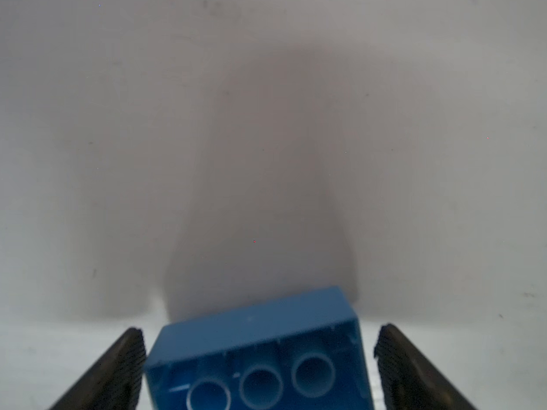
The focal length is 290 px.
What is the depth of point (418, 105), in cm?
10.0
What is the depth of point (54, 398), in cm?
10.6
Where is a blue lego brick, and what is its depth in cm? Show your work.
Position in the image: (257, 371)
Endpoints: (152, 398), (362, 350)
Apparent size = √((362 - 152)² + (398 - 350)²) = 215 px
Real size ≈ 6.1 cm
Depth = focal length × real size / apparent size = 290 × 6.1 / 215 = 8.2 cm
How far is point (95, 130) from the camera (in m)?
0.099
